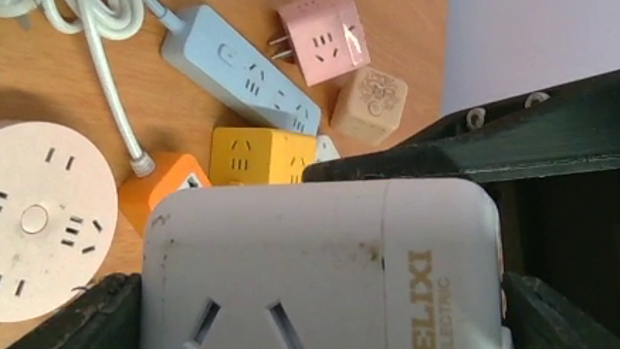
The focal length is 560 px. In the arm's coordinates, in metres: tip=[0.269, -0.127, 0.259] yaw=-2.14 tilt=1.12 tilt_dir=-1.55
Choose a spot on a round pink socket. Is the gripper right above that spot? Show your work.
Round pink socket: at (4, 220)
Spot straight below the gripper: left of the image
Offset right in the image ≈ 0.069 m
Offset up in the image ≈ -0.009 m
Image right, in the arm's axes = (cos(yaw), sin(yaw)) = (cos(-2.14), sin(-2.14)) = (-0.539, -0.842)
Image up, in the arm's axes = (-sin(yaw), cos(yaw)) = (0.842, -0.539)
Move = offset right × image right + offset up × image up = 0.069 × (-0.539, -0.842) + (-0.009) × (0.842, -0.539) = (-0.045, -0.053) m
New position = tip + move = (0.269, -0.127) + (-0.045, -0.053) = (0.224, -0.180) m
Distance to move = √((-0.045)² + (-0.053)²) = 0.070 m
Lined up (within 0.02 m)? 0.070 ≥ 0.02, so no
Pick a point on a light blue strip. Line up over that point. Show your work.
Light blue strip: at (241, 68)
Spot straight below the gripper: left of the image
Offset right in the image ≈ 0.241 m
Offset up in the image ≈ 0.088 m
Image right, in the arm's axes = (cos(yaw), sin(yaw)) = (cos(-2.14), sin(-2.14)) = (-0.539, -0.842)
Image up, in the arm's axes = (-sin(yaw), cos(yaw)) = (0.842, -0.539)
Move = offset right × image right + offset up × image up = 0.241 × (-0.539, -0.842) + 0.088 × (0.842, -0.539) = (-0.056, -0.250) m
New position = tip + move = (0.269, -0.127) + (-0.056, -0.250) = (0.213, -0.377) m
Distance to move = √((-0.056)² + (-0.250)²) = 0.256 m
Lined up before moving (within 0.02 m)? 0.256 ≥ 0.02, so no
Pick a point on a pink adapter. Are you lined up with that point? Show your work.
Pink adapter: at (321, 36)
Spot straight below the gripper: left of the image
Offset right in the image ≈ 0.302 m
Offset up in the image ≈ 0.120 m
Image right, in the arm's axes = (cos(yaw), sin(yaw)) = (cos(-2.14), sin(-2.14)) = (-0.539, -0.842)
Image up, in the arm's axes = (-sin(yaw), cos(yaw)) = (0.842, -0.539)
Move = offset right × image right + offset up × image up = 0.302 × (-0.539, -0.842) + 0.120 × (0.842, -0.539) = (-0.062, -0.319) m
New position = tip + move = (0.269, -0.127) + (-0.062, -0.319) = (0.207, -0.446) m
Distance to move = √((-0.062)² + (-0.319)²) = 0.325 m
Lined up (within 0.02 m)? 0.325 ≥ 0.02, so no
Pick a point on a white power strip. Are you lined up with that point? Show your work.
White power strip: at (295, 263)
Spot straight below the gripper: left of the image
Offset right in the image ≈ -0.016 m (as if seen from straight overhead; perspective puts the point's pixel right of the landing spot)
Offset up in the image ≈ 0.010 m
Image right, in the arm's axes = (cos(yaw), sin(yaw)) = (cos(-2.14), sin(-2.14)) = (-0.539, -0.842)
Image up, in the arm's axes = (-sin(yaw), cos(yaw)) = (0.842, -0.539)
Move = offset right × image right + offset up × image up = -0.016 × (-0.539, -0.842) + 0.010 × (0.842, -0.539) = (0.017, 0.008) m
New position = tip + move = (0.269, -0.127) + (0.017, 0.008) = (0.286, -0.119) m
Distance to move = √(0.017² + 0.008²) = 0.019 m
Lined up (within 0.02 m)? 0.019 < 0.02, so yes
